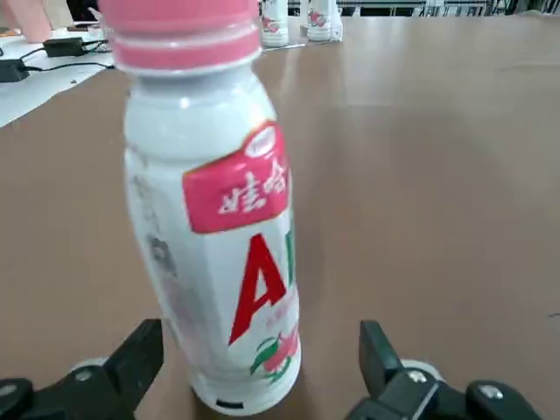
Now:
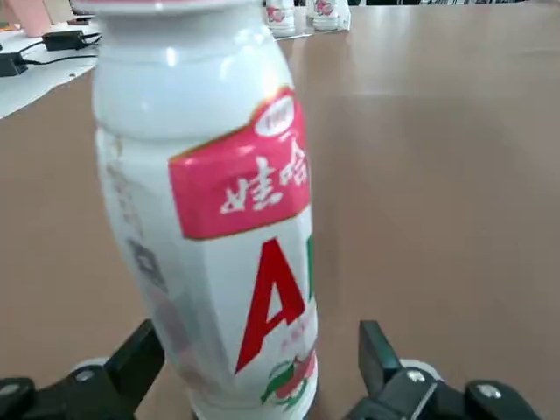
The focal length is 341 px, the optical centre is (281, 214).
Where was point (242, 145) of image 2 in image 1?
[236, 164]
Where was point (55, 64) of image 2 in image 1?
[56, 70]
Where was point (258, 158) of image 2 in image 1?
[247, 173]
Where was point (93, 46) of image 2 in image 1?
[92, 53]
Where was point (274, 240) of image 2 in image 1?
[259, 234]
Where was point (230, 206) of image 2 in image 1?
[226, 208]
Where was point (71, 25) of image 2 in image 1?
[71, 32]
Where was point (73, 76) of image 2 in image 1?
[74, 83]
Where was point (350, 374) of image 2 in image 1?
[332, 362]
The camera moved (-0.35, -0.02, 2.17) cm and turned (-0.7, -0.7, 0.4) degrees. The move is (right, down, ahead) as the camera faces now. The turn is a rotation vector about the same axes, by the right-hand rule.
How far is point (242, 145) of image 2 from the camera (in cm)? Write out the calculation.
Same point in image 1: (236, 164)
Lens distortion: small
Corrected for the turn = (236, 164) rotated by (0.7, 0.7, -0.4) degrees = (240, 160)
Disparity in y = 160 - 145 = 15 px
Pixels from centre = 160 - 214 = -54 px
Depth = (focal length * move down - pixels from centre * move ahead) / disparity = (341 * (-0.02) - (-54) * 2.17) / 15 = (-6.82 - (-117.18)) / 15 = 110.36 / 15 = 7.4 cm
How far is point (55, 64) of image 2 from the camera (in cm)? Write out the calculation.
Same point in image 1: (56, 70)
Lens distortion: small
Corrected for the turn = (56, 70) rotated by (0.7, 0.7, -0.4) degrees = (60, 68)
Disparity in x = 60 - 55 = 5 px, too small to triangulate
Depth by eye: about 71.9 cm
